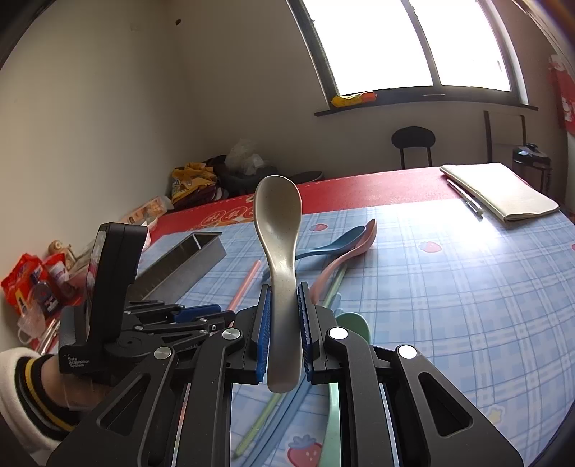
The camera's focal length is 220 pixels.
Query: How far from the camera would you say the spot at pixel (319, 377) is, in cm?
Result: 6.3 cm.
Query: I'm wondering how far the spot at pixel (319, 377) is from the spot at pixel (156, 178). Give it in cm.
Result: 123.6 cm.
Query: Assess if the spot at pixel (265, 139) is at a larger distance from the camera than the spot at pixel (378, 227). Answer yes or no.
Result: Yes.
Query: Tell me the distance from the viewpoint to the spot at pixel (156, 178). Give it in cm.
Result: 101.8 cm.
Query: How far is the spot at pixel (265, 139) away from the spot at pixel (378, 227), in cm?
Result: 115.5 cm.
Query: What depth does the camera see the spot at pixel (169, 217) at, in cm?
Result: 78.7 cm.
